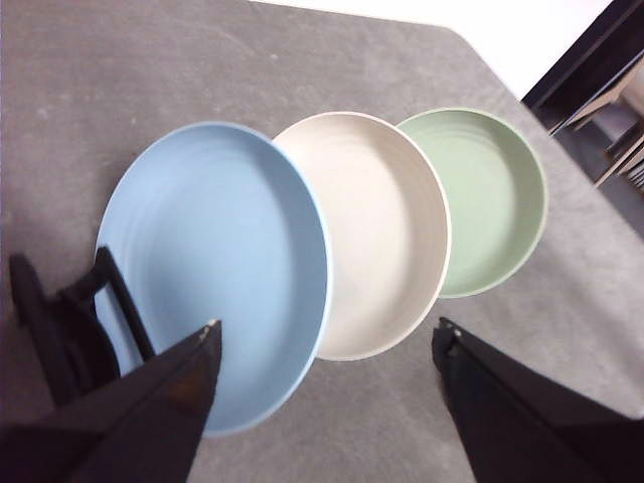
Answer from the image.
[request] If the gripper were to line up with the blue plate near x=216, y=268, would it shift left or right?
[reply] left
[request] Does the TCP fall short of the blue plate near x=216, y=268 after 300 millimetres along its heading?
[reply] no
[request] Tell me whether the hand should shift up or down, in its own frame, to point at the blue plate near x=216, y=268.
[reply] down
